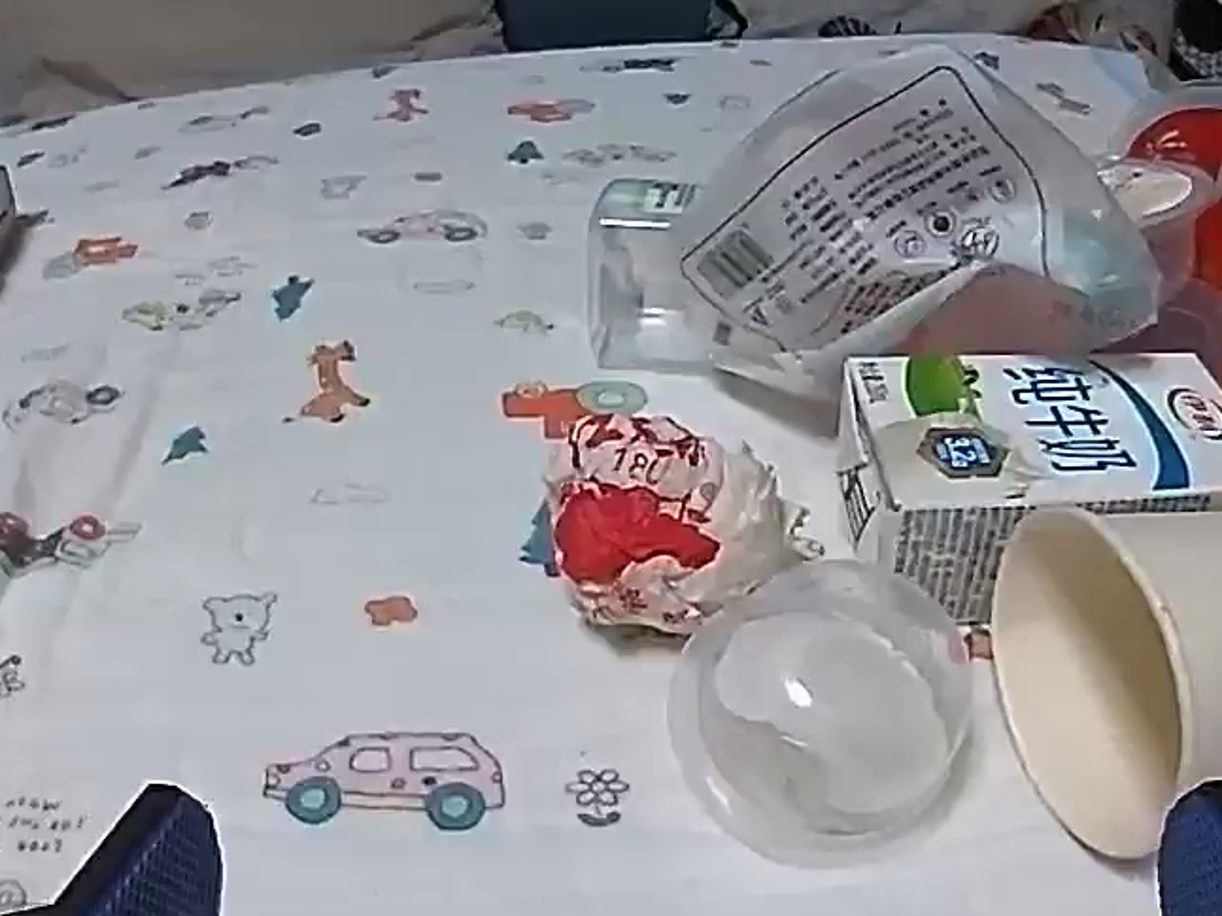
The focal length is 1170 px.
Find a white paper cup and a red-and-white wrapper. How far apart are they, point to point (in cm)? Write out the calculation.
White paper cup: pixel (1107, 652), depth ≈ 25.0 cm
Red-and-white wrapper: pixel (665, 524), depth ≈ 25.8 cm
Gap across the image ≈ 10.5 cm
Depth gap = 25.8 − 25.0 = 0.8 cm
Straight-line distance = √(gap across the image² + depth gap²) = √(10.5² + 0.8²) = 10.5 cm
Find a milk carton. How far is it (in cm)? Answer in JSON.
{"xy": [949, 448], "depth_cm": 27.7}
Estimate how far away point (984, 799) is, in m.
0.244
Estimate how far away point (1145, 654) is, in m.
0.242
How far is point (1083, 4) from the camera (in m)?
1.284
